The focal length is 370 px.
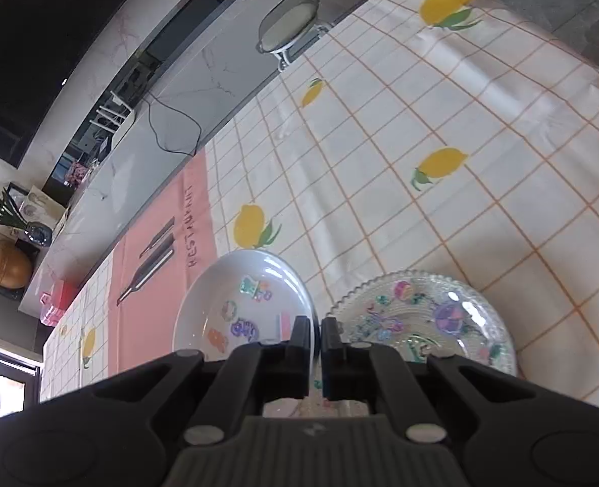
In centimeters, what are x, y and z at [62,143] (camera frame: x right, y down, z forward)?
(-127.8, -52.4, 169.4)

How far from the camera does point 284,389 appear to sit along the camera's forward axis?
0.093 m

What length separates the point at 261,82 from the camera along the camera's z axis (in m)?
1.499

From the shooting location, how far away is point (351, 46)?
0.447 metres

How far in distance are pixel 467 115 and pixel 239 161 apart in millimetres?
306

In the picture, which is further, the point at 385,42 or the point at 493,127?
the point at 385,42

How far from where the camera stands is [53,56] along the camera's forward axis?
1277 mm

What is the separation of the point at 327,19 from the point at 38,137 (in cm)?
156.6

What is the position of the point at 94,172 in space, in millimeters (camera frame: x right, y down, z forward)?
(-1024, -346, 1671)

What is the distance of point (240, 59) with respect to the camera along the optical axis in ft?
4.608

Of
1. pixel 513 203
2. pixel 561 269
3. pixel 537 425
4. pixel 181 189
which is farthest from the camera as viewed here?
pixel 181 189

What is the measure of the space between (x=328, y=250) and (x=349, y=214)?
36mm

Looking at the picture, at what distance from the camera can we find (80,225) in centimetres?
180.9

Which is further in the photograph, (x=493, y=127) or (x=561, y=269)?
(x=493, y=127)

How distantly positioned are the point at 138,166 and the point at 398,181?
163.0 cm

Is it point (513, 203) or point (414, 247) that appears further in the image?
point (414, 247)

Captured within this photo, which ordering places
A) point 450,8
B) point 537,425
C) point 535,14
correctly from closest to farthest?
1. point 537,425
2. point 450,8
3. point 535,14

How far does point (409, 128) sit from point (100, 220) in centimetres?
190.2

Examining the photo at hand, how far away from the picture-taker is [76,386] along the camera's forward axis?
59.6 centimetres

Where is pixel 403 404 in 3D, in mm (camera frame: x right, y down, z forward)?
(19, 31, 66)

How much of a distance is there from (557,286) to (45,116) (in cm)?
200.0

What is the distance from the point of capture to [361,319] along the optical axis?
263 mm

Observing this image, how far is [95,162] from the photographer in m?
1.729
